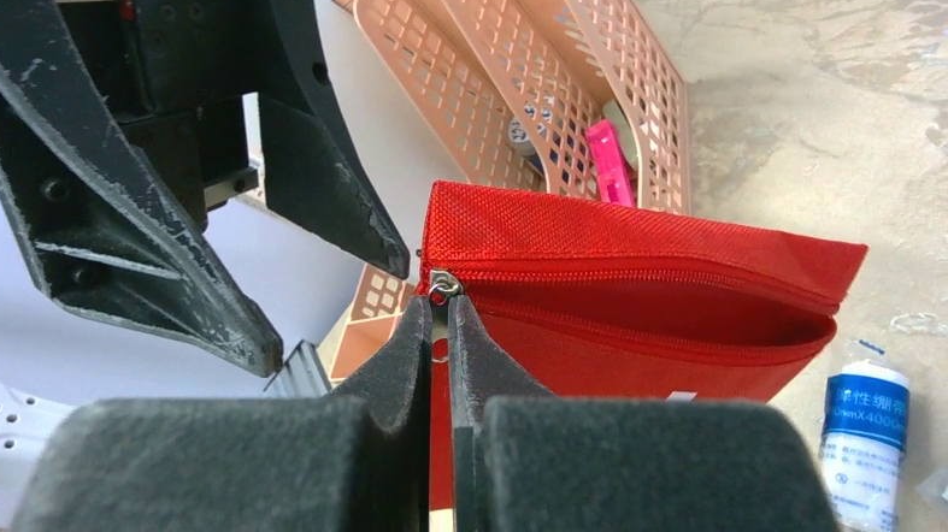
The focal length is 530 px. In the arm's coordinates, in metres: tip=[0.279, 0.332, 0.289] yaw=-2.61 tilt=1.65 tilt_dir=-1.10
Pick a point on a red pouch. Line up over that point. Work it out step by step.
Red pouch: pixel (645, 303)
Going straight down, the gripper lands at: (766, 528)
Error right in the image ≈ 0.041 m (measured in the arm's xy plane; from this camera angle, the point appears left of the landing spot)
Error up in the image ≈ 0.005 m
Image right, in the arm's axes = (cos(yaw), sin(yaw)) = (cos(-2.61), sin(-2.61)) = (-0.862, -0.507)
Image up, in the arm's axes = (-sin(yaw), cos(yaw)) = (0.507, -0.862)
Move = error right × image right + error up × image up = 0.041 × (-0.862, -0.507) + 0.005 × (0.507, -0.862) = (-0.033, -0.025) m
Goal = tip + move = (0.279, 0.332) + (-0.033, -0.025) = (0.246, 0.307) m
Distance to move = √((-0.033)² + (-0.025)²) = 0.041 m
Already lined up (within 0.02 m)? 0.041 ≥ 0.02, so no
